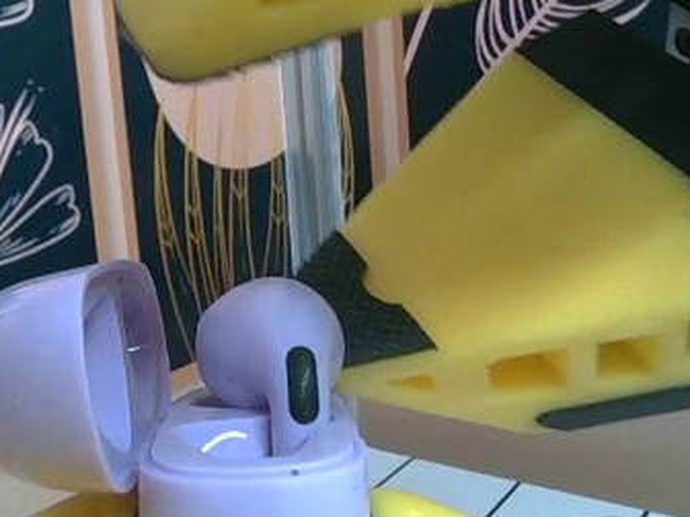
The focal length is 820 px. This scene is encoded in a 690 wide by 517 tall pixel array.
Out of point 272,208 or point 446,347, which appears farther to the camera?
point 272,208

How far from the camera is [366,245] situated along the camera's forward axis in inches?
4.34

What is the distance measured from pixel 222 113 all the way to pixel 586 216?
25.56 inches

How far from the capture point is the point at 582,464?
0.742 m

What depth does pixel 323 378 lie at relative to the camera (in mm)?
83

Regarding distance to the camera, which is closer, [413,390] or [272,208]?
[413,390]

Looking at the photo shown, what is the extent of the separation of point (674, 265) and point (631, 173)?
0.016 meters

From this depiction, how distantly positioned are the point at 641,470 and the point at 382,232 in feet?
2.214

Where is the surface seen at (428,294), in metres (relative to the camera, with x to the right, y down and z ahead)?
(0.010, 0.004, 0.104)

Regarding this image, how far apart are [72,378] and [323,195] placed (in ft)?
2.486

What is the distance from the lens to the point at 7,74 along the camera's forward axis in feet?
1.752

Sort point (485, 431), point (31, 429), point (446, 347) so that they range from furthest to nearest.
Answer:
point (485, 431), point (446, 347), point (31, 429)

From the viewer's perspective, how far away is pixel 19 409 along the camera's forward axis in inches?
2.61

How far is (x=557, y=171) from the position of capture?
0.371 feet

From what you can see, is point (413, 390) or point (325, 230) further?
point (325, 230)

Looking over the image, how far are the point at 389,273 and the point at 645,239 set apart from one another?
3.2cm

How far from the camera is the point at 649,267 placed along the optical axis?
101mm

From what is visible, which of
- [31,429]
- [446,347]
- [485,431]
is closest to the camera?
[31,429]

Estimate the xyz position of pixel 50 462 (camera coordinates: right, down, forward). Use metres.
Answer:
(-0.025, 0.018, 0.068)

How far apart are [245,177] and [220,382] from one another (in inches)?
27.04

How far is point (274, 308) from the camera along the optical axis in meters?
0.085

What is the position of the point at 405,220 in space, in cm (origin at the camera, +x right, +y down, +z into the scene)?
(0.8, -0.5, 11.2)

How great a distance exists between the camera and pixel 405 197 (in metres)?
0.115
